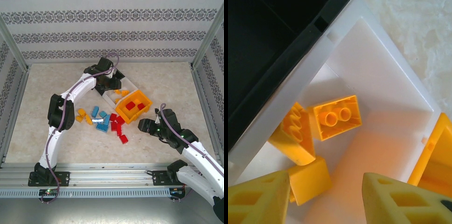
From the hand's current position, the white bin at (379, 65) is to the right.
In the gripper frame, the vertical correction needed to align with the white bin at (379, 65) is 4 centimetres up.
